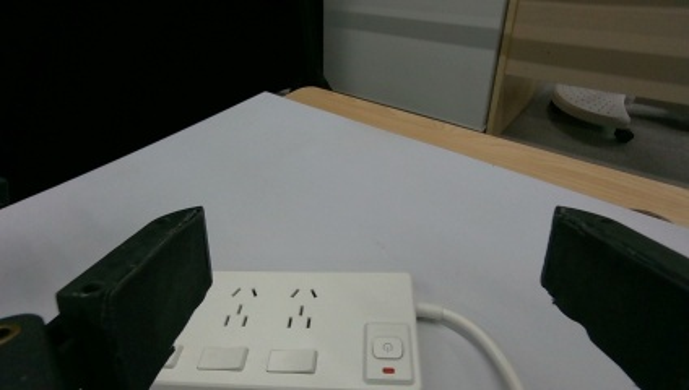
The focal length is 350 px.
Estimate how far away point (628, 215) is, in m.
0.319
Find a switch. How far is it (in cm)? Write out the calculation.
Position in the image: (288, 361)
Opposite edges: (268, 361), (316, 361)
Size in pixels = 316 - 268 = 48 px
Actual size ≈ 2.9 cm
Depth = focal length × actual size / size in pixels = 350 × 2.9 / 48 = 21.1 cm
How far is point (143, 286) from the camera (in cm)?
6.6
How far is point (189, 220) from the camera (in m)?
0.082
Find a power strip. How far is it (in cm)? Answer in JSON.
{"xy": [285, 330], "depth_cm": 22.9}
